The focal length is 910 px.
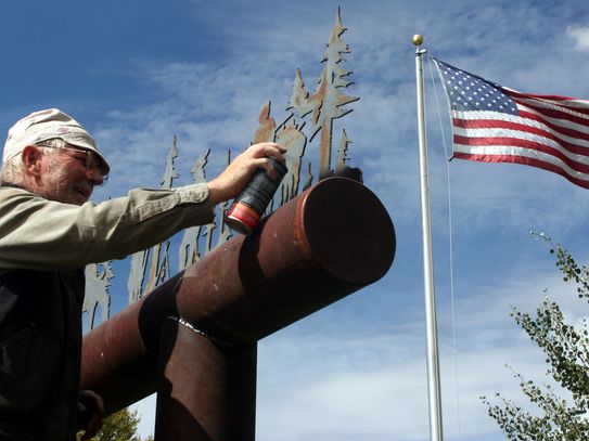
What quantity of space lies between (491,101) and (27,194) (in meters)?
6.70

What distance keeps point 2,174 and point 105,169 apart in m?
0.33

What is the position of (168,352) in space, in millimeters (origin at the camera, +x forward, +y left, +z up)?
(3360, 463, -487)

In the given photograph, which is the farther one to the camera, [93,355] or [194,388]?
[93,355]

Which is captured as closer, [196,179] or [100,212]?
[100,212]

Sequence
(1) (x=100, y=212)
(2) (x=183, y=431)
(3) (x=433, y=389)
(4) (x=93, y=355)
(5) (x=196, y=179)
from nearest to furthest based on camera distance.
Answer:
(1) (x=100, y=212), (2) (x=183, y=431), (4) (x=93, y=355), (5) (x=196, y=179), (3) (x=433, y=389)

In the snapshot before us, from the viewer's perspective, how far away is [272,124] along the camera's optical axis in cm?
445

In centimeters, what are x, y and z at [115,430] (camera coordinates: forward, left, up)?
(2050, 402, -472)

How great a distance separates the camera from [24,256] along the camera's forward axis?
2.52 metres

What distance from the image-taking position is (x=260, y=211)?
2.98m

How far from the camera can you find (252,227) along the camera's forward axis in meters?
3.03

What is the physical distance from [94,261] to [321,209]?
30.4 inches

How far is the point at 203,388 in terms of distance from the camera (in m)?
3.24

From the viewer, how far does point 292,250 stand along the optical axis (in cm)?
290

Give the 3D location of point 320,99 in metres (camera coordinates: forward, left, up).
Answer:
(4.65, -0.13, 0.62)

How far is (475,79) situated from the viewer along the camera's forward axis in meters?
9.16

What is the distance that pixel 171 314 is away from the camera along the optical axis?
3.42 m

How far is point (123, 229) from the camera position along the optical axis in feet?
8.46

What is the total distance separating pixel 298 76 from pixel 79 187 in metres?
2.41

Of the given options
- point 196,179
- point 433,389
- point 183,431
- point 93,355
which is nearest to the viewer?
point 183,431

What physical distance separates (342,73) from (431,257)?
3.69 meters

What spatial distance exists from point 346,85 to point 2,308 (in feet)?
8.29

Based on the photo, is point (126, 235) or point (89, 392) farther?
point (89, 392)
